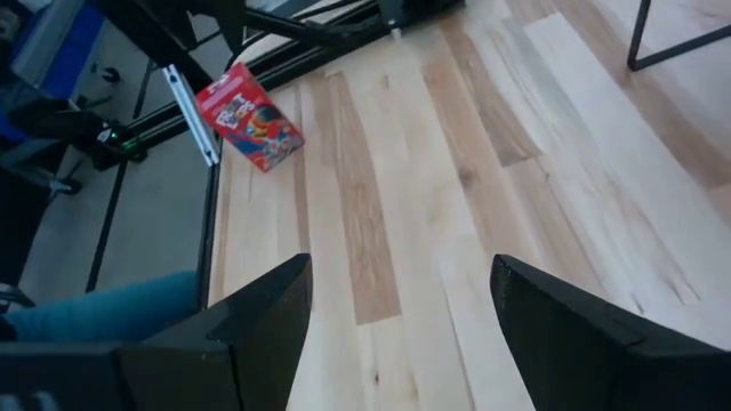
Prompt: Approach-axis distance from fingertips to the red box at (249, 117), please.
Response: 35.2 centimeters

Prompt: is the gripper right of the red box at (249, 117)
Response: yep

